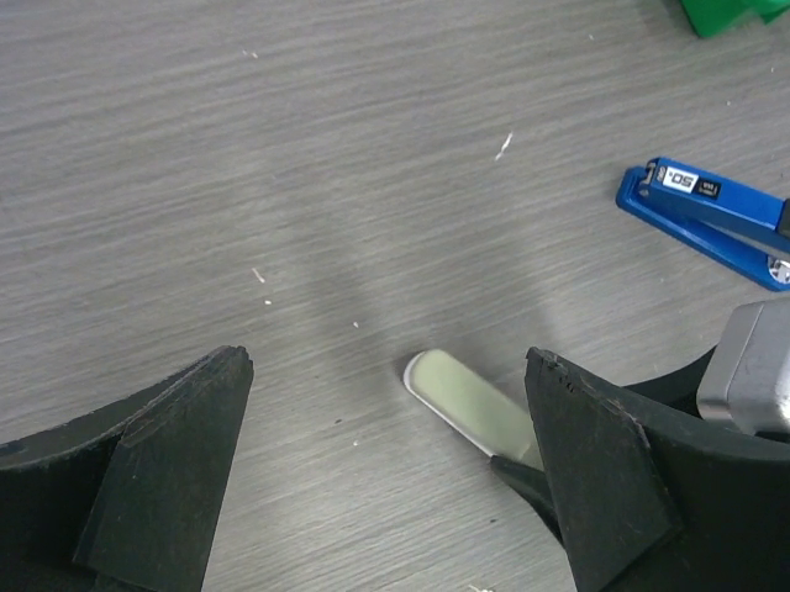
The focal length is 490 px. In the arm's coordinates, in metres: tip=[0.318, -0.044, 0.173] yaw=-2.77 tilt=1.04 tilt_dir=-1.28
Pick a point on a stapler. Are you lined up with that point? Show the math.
Stapler: at (733, 222)
Going straight down, the gripper lands at: (354, 365)
Error right in the image ≈ 0.240 m
Error up in the image ≈ 0.090 m
Image right, in the arm's axes = (cos(yaw), sin(yaw)) = (cos(-2.77), sin(-2.77)) = (-0.932, -0.363)
Image up, in the arm's axes = (-sin(yaw), cos(yaw)) = (0.363, -0.932)
Move = error right * image right + error up * image up = 0.240 * (-0.932, -0.363) + 0.090 * (0.363, -0.932) = (-0.191, -0.171) m
Target = tip + move = (0.318, -0.044) + (-0.191, -0.171) = (0.127, -0.215) m
Distance to move = sqrt((-0.191)^2 + (-0.171)^2) = 0.256 m
Lined up (within 0.02 m)? 0.256 >= 0.02, so no
